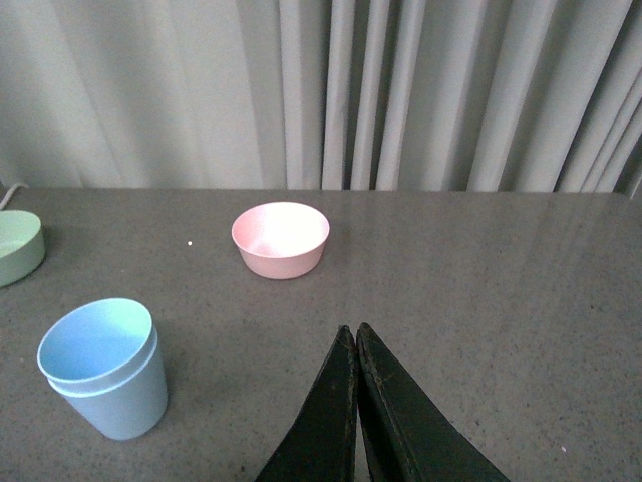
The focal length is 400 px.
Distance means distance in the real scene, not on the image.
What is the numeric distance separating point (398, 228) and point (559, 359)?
0.265 meters

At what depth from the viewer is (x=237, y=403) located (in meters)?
0.348

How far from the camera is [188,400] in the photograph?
13.78 inches

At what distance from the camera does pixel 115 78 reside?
0.575 metres

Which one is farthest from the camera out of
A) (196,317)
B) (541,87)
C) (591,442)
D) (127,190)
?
(127,190)

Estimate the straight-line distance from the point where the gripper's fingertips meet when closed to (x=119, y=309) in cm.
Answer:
28.0

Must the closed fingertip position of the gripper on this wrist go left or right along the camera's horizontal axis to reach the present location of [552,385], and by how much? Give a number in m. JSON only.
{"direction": "right", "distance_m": 0.205}

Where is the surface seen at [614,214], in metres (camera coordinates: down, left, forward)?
(-0.049, -0.457, 0.617)

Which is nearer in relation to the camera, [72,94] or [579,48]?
[579,48]

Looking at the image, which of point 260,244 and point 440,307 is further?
point 260,244

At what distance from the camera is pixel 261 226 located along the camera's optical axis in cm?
53.8

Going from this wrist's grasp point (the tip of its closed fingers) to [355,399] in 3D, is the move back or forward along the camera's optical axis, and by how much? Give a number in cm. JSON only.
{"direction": "back", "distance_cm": 2.5}

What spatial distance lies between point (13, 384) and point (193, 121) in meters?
0.416

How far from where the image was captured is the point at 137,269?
50.1 cm

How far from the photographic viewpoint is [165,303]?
1.478 feet

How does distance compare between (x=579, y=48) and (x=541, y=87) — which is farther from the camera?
(x=541, y=87)

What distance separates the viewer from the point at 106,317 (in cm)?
32.2

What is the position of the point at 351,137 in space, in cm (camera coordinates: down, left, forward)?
(-17.2, -4.8, 63.2)

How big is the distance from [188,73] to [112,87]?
0.384ft

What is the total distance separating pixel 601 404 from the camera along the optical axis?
349 millimetres

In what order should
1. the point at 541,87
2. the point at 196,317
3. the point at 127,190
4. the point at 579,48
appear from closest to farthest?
the point at 196,317
the point at 579,48
the point at 541,87
the point at 127,190

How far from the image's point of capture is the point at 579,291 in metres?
0.469

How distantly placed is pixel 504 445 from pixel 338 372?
0.309m

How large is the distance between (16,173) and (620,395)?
2.936 feet

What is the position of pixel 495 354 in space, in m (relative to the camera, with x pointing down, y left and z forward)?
(0.108, -0.172, 0.393)

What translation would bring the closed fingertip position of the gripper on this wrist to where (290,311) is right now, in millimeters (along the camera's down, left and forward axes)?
(50, 42, 341)

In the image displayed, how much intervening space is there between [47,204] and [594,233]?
838mm
